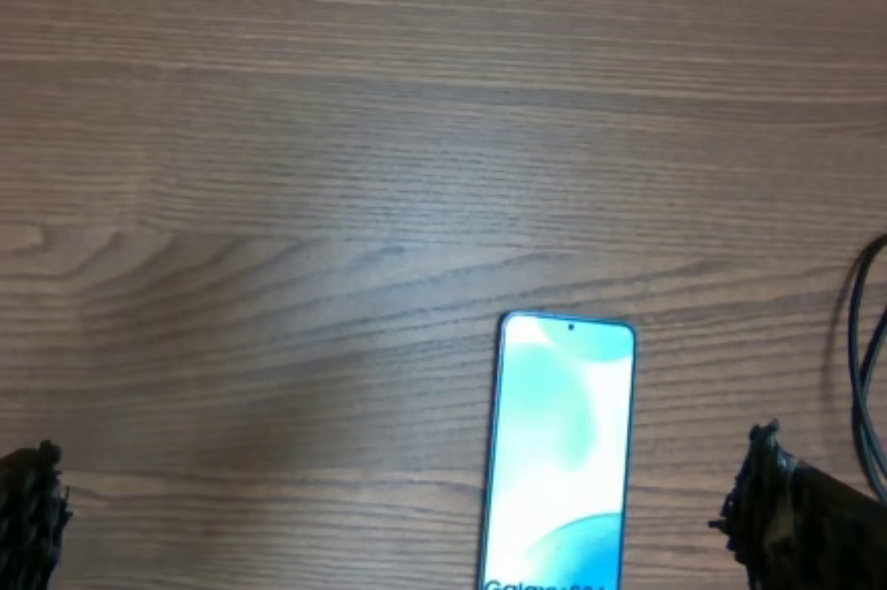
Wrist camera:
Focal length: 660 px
Should the jaws be shifted right to match up with the phone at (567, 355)?
a. No b. Yes
Answer: b
I want to know how far the phone is from the camera.
a. 158.6 cm b. 35.2 cm c. 336.9 cm d. 74.7 cm
Answer: b
